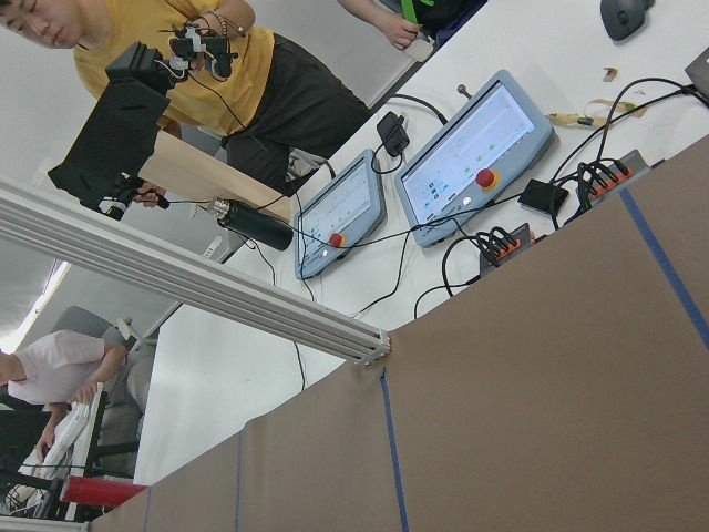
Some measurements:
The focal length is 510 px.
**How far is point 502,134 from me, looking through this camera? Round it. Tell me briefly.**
Somewhere near 86 cm.

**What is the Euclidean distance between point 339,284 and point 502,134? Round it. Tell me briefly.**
Somewhere around 46 cm.

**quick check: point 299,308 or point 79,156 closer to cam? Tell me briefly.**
Looks like point 299,308.

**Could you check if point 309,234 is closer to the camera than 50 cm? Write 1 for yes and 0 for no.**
0

